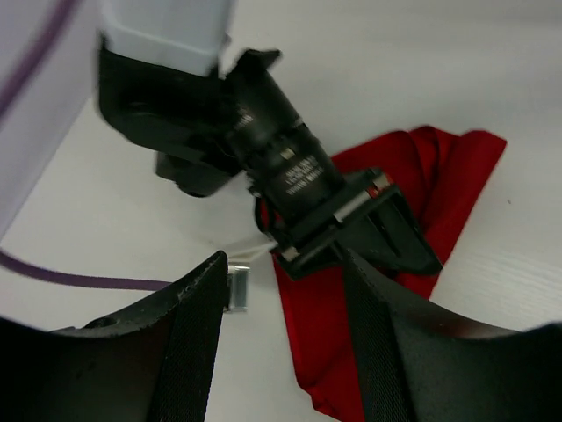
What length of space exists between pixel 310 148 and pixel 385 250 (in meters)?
0.09

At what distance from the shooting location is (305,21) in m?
0.43

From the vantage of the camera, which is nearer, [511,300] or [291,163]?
[291,163]

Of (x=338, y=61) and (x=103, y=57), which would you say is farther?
(x=338, y=61)

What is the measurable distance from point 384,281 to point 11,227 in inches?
24.00

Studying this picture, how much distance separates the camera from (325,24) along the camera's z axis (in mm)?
413

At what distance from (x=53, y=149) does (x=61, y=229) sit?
15.4 cm

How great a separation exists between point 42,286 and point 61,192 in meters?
0.14

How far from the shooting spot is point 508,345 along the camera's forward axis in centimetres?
4.2

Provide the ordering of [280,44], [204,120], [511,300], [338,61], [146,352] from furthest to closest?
[280,44] > [338,61] > [511,300] > [204,120] > [146,352]

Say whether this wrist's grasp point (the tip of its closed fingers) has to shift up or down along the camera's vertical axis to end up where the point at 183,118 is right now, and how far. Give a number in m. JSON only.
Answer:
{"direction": "up", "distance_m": 0.072}

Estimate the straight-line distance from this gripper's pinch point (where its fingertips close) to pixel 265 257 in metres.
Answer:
0.20

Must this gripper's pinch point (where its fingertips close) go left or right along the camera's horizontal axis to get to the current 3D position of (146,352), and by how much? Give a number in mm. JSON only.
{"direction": "left", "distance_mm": 25}

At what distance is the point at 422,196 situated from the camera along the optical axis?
0.31 meters

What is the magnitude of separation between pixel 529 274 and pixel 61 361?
1.006ft

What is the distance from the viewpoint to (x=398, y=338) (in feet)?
0.25

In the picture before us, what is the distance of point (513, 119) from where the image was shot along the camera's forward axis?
0.30 metres

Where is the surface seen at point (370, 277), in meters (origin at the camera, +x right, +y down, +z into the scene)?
(0.027, 0.021, 0.111)

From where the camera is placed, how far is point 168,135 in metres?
0.20

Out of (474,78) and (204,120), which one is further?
(474,78)

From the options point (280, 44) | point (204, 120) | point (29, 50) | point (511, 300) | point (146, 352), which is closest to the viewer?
point (146, 352)

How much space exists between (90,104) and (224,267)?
1.730 feet

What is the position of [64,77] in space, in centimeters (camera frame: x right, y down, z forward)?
(-34.9, -21.2, 53.7)

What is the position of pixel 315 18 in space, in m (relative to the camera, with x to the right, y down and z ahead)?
(0.037, -0.240, 0.421)

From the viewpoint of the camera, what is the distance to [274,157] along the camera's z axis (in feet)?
0.77

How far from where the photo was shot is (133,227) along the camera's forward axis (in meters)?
0.42

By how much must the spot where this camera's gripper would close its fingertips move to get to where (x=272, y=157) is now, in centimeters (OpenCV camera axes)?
(-0.7, -5.6, 8.5)
